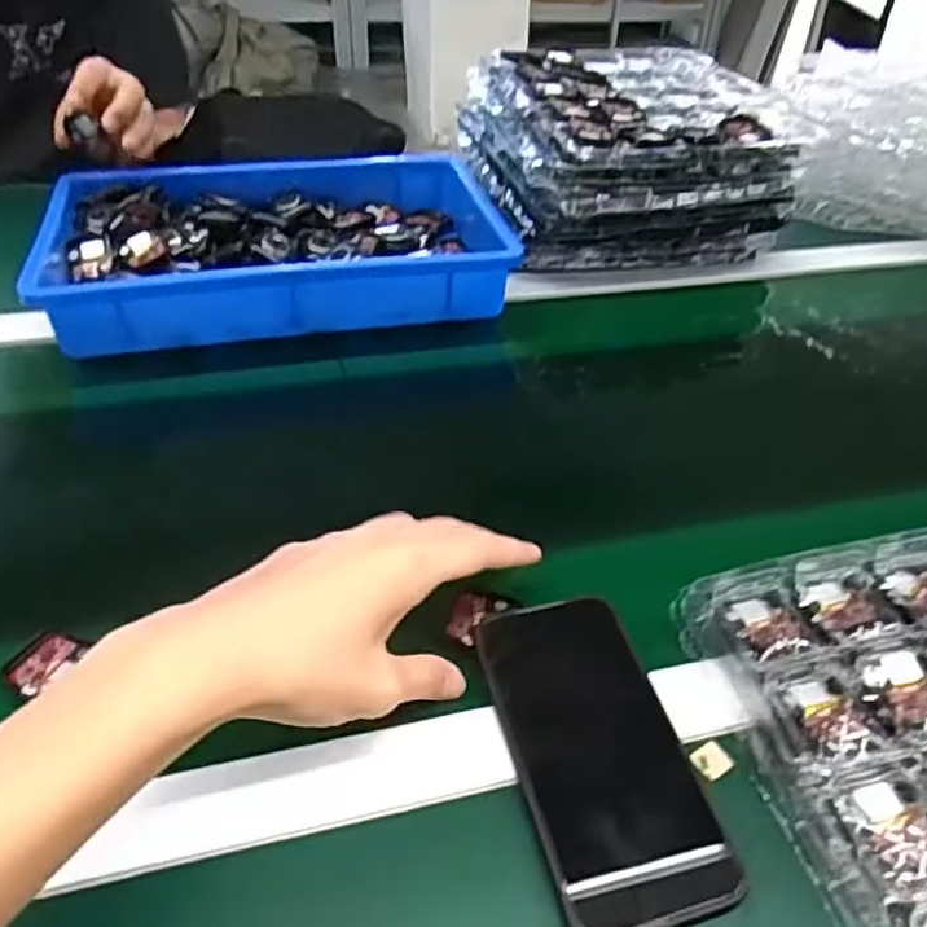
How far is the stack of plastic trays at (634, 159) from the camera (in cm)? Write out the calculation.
Edge pixels: (458, 145), (813, 136)
Real size ≈ 36.6 cm
Size in the image = √((813 − 458)² + (145 − 136)²) = 355 px
Focal length ≈ 810 px
Distance from the camera = focal length × real size ÷ size in the image = 810 × 36.6 ÷ 355 = 83.5 cm
